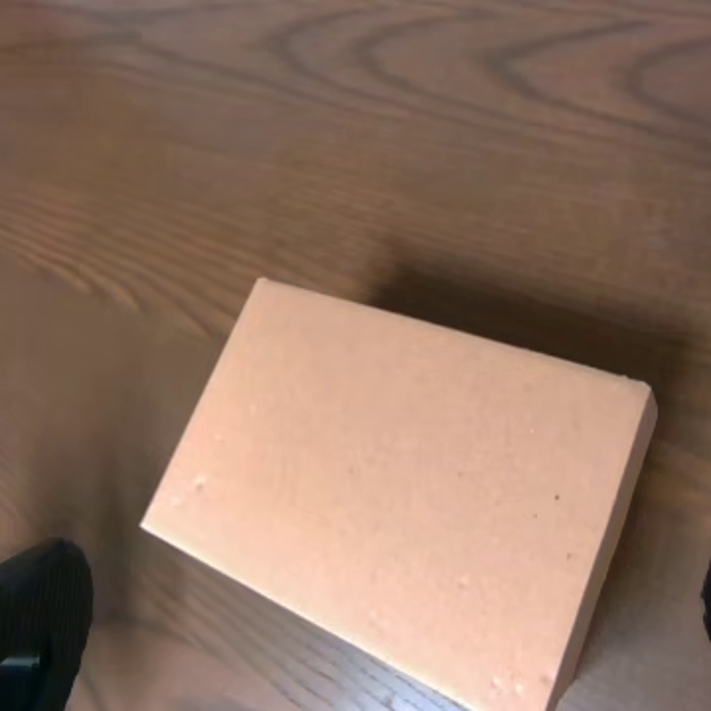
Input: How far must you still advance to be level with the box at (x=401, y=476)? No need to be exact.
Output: ~15cm
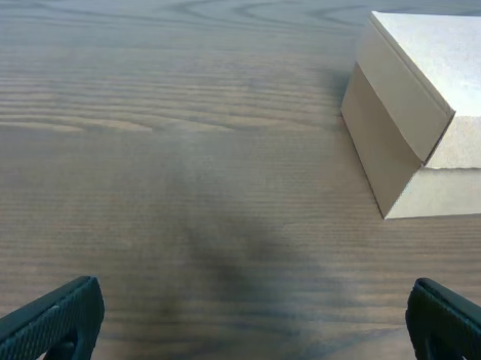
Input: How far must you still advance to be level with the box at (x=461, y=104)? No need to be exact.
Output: ~11cm
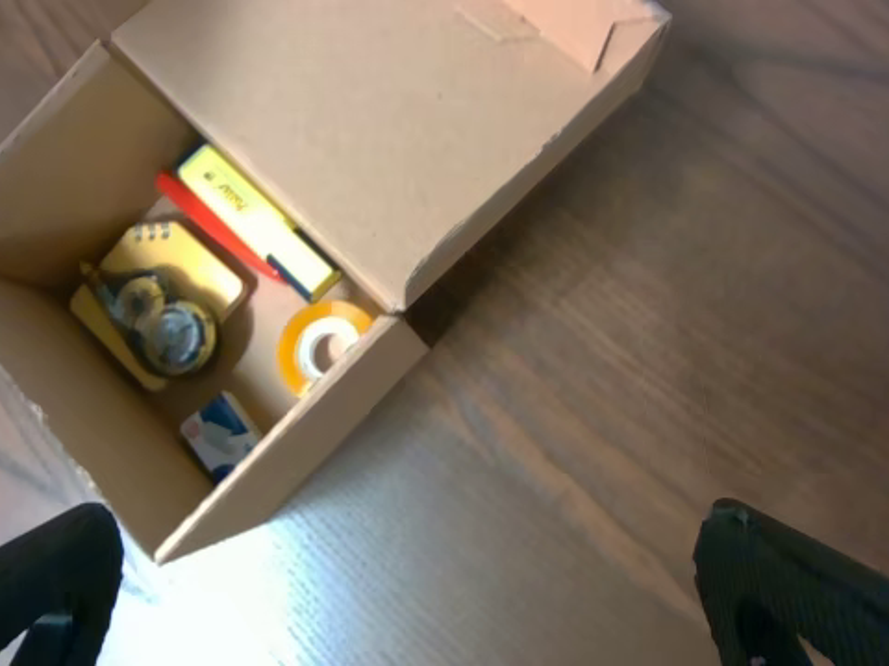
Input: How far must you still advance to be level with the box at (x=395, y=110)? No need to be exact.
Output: ~19cm
